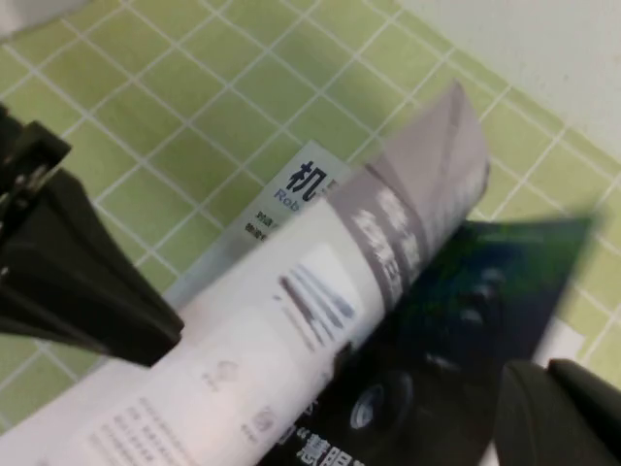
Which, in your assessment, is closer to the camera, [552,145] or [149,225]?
[149,225]

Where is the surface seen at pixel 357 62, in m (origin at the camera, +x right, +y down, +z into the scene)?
(0.036, -0.134, 0.431)

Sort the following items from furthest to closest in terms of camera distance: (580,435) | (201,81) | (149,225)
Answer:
(201,81) > (149,225) > (580,435)

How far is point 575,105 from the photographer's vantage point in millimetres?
408

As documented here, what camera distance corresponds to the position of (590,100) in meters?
0.397

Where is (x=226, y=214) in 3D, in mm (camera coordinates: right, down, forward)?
(-53, -20, 377)

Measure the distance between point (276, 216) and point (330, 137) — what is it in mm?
72

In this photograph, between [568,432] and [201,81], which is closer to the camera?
[568,432]

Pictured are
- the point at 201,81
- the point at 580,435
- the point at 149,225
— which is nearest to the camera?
the point at 580,435

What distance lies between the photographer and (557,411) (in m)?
0.094

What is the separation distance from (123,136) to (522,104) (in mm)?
281

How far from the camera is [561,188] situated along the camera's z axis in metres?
0.409

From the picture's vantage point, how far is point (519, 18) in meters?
0.389

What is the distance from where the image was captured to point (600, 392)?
0.327ft

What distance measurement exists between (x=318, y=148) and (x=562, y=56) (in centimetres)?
16.9

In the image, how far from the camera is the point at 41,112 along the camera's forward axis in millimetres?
391

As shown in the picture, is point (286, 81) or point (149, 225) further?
point (286, 81)

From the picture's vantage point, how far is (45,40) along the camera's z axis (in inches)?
16.23

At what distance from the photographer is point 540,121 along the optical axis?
426 millimetres

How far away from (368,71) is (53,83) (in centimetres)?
21.7

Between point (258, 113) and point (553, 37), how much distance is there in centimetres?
19.8

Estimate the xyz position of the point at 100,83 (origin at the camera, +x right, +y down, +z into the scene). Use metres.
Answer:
(-0.142, -0.110, 0.403)

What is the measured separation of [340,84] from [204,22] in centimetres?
11.0
